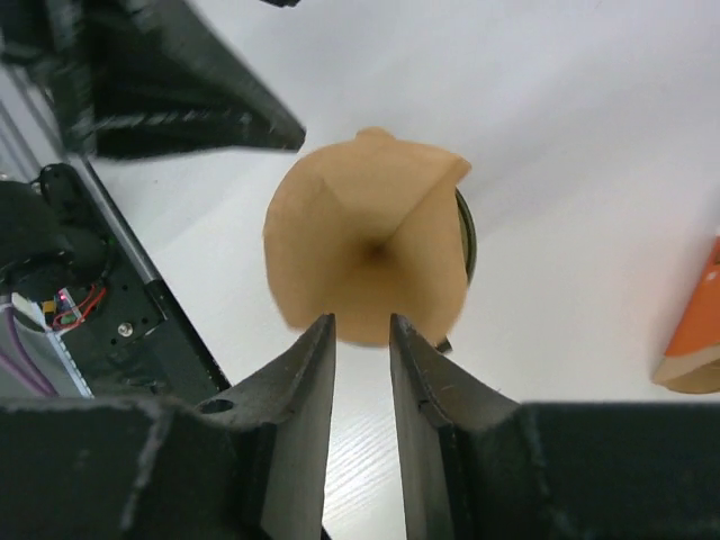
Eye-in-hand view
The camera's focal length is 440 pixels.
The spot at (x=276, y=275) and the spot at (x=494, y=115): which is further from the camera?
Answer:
the spot at (x=494, y=115)
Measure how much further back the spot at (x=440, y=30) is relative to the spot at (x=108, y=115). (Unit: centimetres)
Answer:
approximately 29.6 cm
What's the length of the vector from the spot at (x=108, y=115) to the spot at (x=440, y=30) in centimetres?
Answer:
approximately 38.8 cm
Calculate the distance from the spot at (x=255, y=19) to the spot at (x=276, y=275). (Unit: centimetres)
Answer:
approximately 36.4 cm
